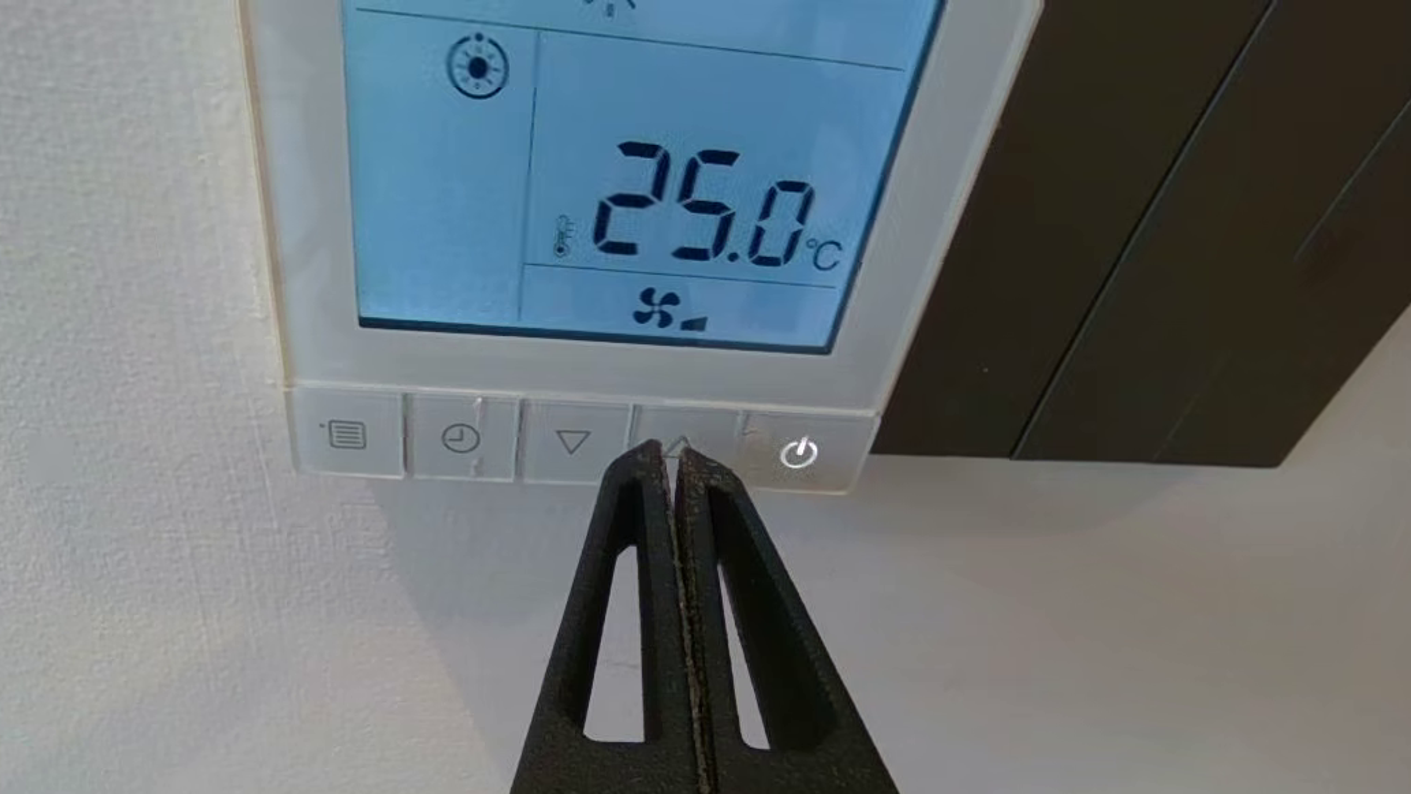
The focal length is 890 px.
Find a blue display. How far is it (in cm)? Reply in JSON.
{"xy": [624, 152], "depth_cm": 10.1}
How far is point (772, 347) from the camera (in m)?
0.12
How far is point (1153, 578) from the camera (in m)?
0.19
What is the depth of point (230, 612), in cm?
16.6
